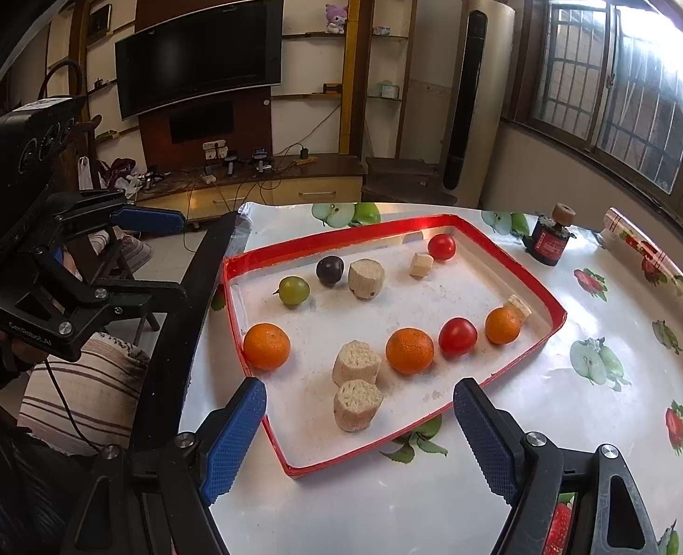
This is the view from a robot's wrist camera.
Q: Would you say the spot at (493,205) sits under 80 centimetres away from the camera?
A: no
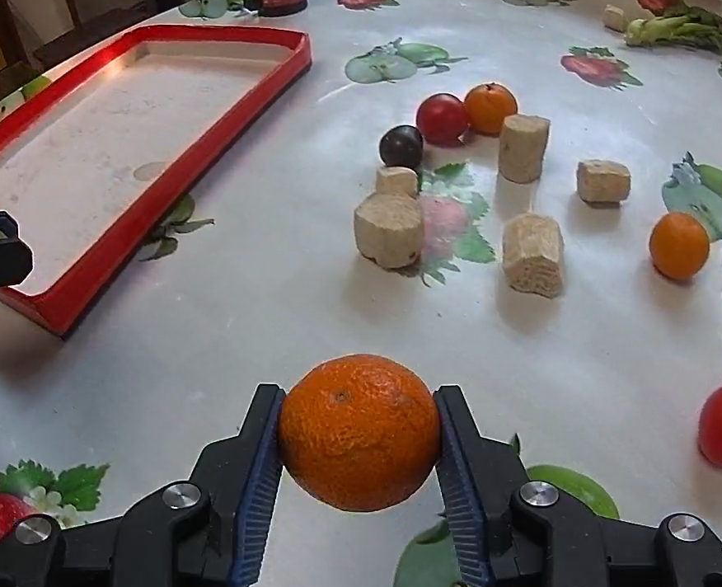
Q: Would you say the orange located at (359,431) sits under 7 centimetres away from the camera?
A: no
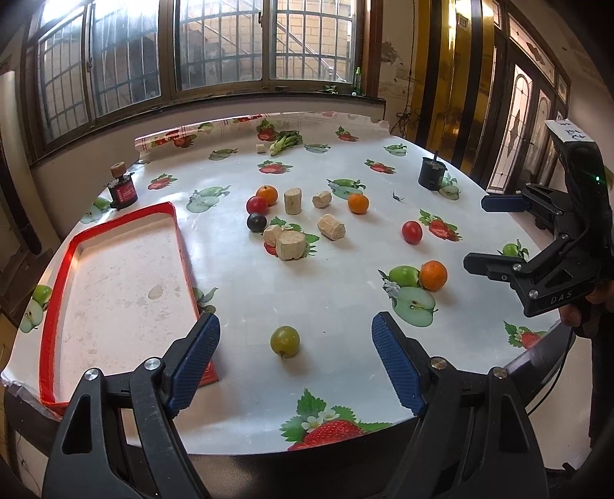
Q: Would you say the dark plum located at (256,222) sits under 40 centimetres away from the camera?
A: yes
